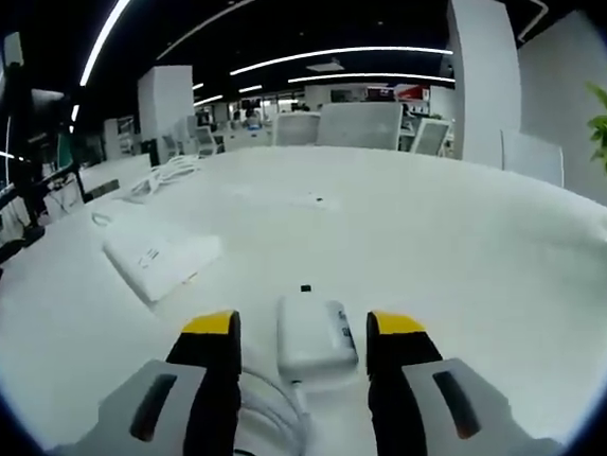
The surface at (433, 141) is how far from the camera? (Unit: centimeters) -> about 131.3 cm
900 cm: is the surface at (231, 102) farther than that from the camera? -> nope
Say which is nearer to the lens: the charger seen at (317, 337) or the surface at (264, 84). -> the charger seen at (317, 337)
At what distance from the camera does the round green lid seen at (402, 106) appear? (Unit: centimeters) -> I'd need a view that shows the round green lid, and this one doesn't.
